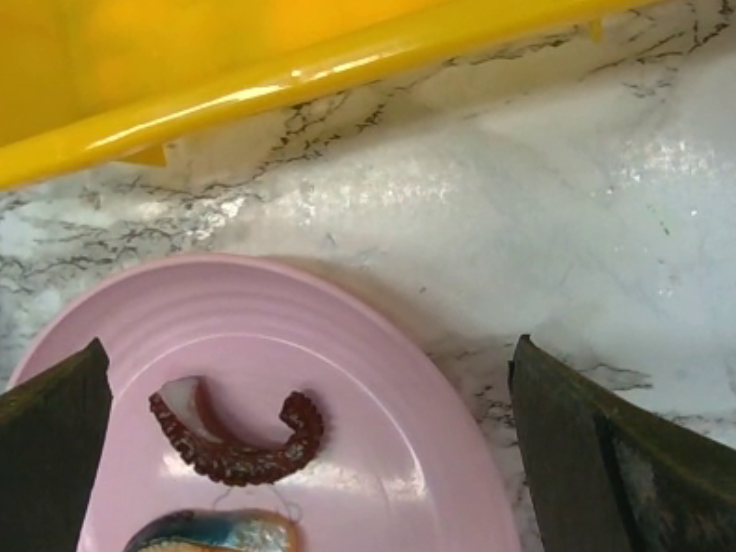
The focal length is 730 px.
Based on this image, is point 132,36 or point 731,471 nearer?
point 731,471

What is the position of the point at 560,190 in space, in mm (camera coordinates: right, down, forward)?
(59, -27, 228)

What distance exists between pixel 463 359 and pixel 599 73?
0.098 m

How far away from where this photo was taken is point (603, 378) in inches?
8.97

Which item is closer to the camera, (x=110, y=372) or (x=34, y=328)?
(x=110, y=372)

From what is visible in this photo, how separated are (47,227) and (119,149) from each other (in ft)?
0.327

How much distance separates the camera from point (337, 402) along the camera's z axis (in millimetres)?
250

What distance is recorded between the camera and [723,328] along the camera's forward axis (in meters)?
0.217

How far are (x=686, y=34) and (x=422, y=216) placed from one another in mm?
95

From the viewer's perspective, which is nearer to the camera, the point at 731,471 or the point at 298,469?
the point at 731,471

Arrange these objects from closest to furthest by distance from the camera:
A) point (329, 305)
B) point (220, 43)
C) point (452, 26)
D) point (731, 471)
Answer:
point (731, 471)
point (452, 26)
point (329, 305)
point (220, 43)

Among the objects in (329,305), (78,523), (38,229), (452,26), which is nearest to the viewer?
(78,523)

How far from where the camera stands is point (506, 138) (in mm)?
232

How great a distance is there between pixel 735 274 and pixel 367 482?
0.133 meters

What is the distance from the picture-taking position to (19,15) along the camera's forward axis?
0.252 m

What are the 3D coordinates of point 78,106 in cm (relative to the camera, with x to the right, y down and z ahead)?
(-11.1, -6.5, 27.4)

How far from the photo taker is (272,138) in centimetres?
25.6

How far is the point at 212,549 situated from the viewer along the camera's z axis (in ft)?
0.841

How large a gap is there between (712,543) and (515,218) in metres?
0.167

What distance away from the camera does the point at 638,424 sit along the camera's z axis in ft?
0.335

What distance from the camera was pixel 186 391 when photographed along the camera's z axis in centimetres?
25.7

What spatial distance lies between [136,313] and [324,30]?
11.9 centimetres

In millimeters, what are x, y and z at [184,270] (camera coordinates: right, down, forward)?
(-61, -2, 242)
